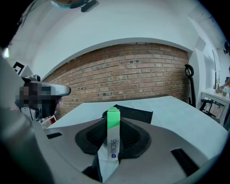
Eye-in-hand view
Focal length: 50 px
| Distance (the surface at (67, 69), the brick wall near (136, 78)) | 105 centimeters |
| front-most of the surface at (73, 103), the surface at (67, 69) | the surface at (67, 69) |
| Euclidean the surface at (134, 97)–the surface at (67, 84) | 108 centimeters |
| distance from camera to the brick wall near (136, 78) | 60 centimeters |
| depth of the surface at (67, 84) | 75 centimeters |
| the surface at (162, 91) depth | 59 centimeters |
